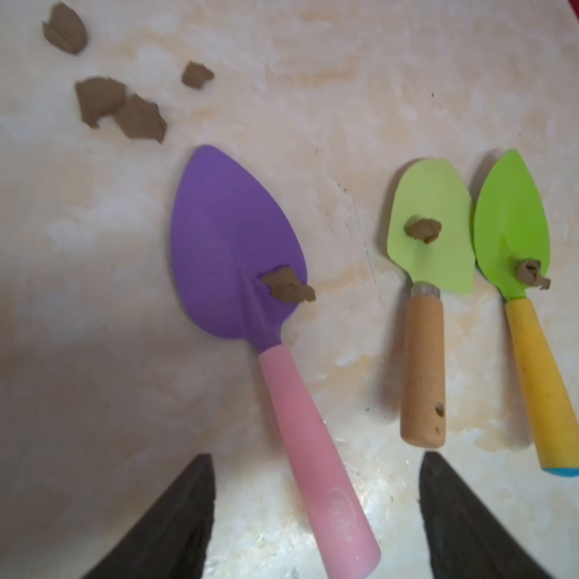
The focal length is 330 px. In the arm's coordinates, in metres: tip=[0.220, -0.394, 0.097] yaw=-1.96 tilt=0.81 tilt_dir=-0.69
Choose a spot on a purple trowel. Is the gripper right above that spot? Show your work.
Purple trowel: pixel (231, 236)
Going straight down, the gripper lands at: (267, 434)
Error right in the picture ≈ -0.027 m
Error up in the picture ≈ 0.102 m
Picture right, in the arm's axes = (cos(yaw), sin(yaw)) = (cos(-1.96), sin(-1.96)) = (-0.379, -0.925)
Picture up, in the arm's axes = (-sin(yaw), cos(yaw)) = (0.925, -0.379)
Move = error right × picture right + error up × picture up = -0.027 × (-0.379, -0.925) + 0.102 × (0.925, -0.379) = (0.105, -0.014) m
Target = tip + move = (0.220, -0.394) + (0.105, -0.014) = (0.325, -0.408) m
Distance to move = √(0.105² + (-0.014)²) = 0.106 m
Lined up (within 0.02 m)? 0.106 ≥ 0.02, so no
